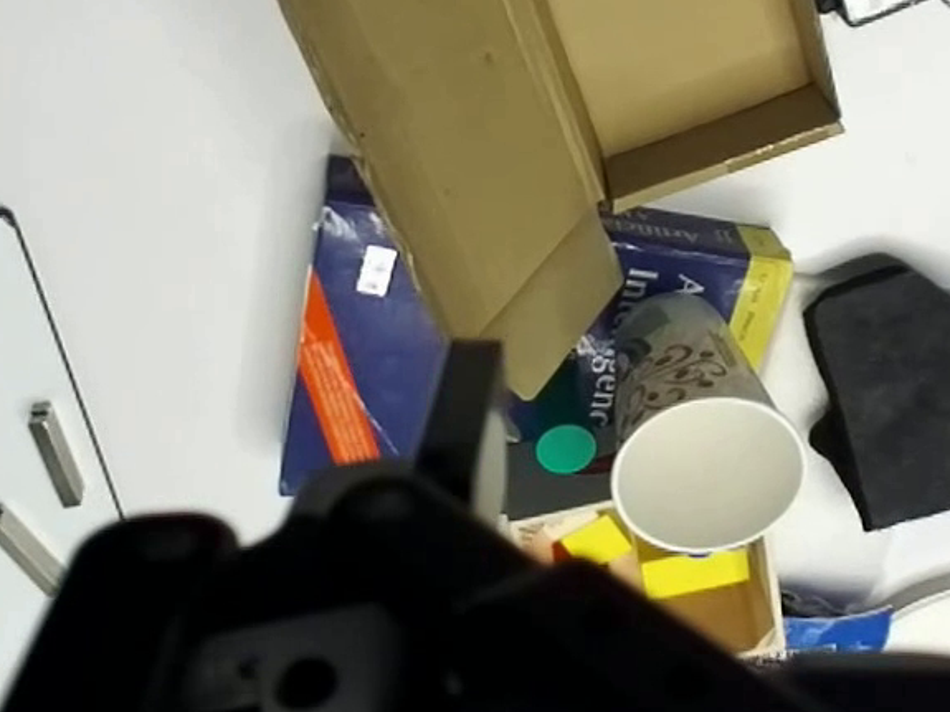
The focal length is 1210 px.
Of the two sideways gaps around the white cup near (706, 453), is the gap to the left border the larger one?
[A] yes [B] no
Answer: [A] yes
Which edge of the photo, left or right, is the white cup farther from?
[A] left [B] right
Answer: [A] left
